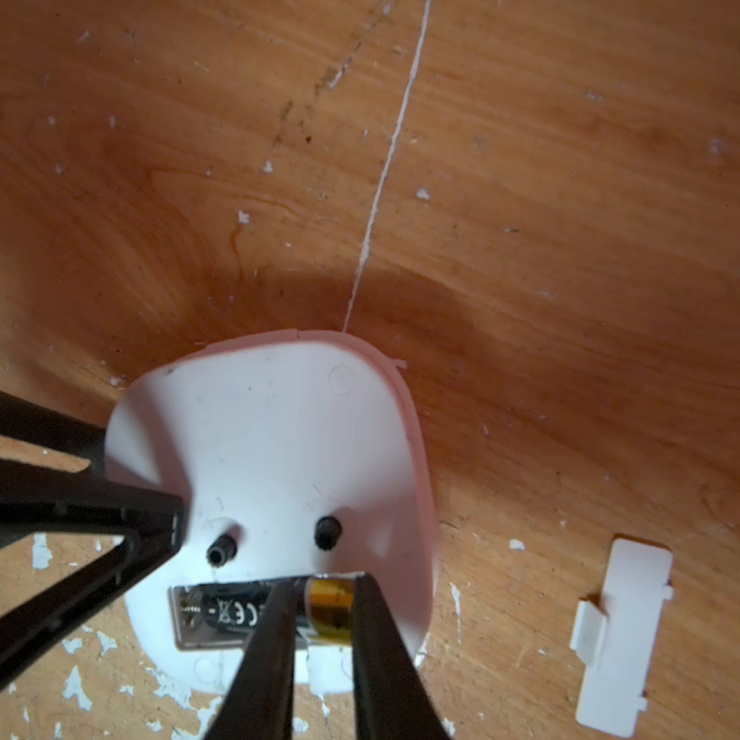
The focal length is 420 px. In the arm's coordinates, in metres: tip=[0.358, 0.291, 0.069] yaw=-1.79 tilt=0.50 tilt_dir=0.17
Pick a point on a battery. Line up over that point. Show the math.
Battery: at (325, 603)
Spot straight below the gripper: (334, 586)
Error right in the image ≈ -0.001 m
Error up in the image ≈ -0.004 m
Image right, in the arm's axes = (cos(yaw), sin(yaw)) = (cos(-1.79), sin(-1.79)) = (-0.217, -0.976)
Image up, in the arm's axes = (-sin(yaw), cos(yaw)) = (0.976, -0.217)
Move = error right · image right + error up · image up = -0.001 · (-0.217, -0.976) + (-0.004) · (0.976, -0.217) = (-0.004, 0.002) m
Goal = tip + move = (0.358, 0.291) + (-0.004, 0.002) = (0.354, 0.293) m
Length of the move = √((-0.004)² + 0.002²) = 0.004 m
Lined up before moving (within 0.02 m)? 0.004 < 0.02, so yes
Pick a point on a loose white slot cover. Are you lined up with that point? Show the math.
Loose white slot cover: at (619, 627)
Spot straight below the gripper: (334, 586)
Error right in the image ≈ 0.084 m
Error up in the image ≈ -0.027 m
Image right, in the arm's axes = (cos(yaw), sin(yaw)) = (cos(-1.79), sin(-1.79)) = (-0.217, -0.976)
Image up, in the arm's axes = (-sin(yaw), cos(yaw)) = (0.976, -0.217)
Move = error right · image right + error up · image up = 0.084 · (-0.217, -0.976) + (-0.027) · (0.976, -0.217) = (-0.045, -0.076) m
Goal = tip + move = (0.358, 0.291) + (-0.045, -0.076) = (0.313, 0.215) m
Length of the move = √((-0.045)² + (-0.076)²) = 0.088 m
Lined up (within 0.02 m)? 0.088 ≥ 0.02, so no
